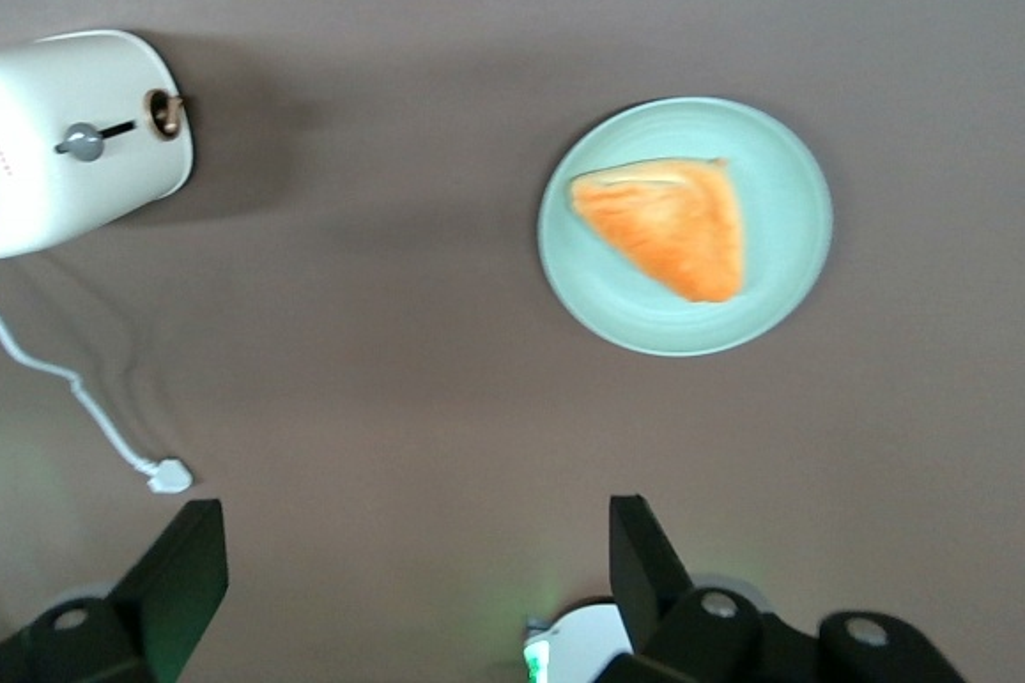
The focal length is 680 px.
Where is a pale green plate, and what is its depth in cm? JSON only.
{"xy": [601, 312], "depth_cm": 53.5}
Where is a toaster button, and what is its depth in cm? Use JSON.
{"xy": [78, 142], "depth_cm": 41.4}
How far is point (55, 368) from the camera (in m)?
0.67
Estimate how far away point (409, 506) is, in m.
0.67
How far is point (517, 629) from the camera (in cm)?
70.5
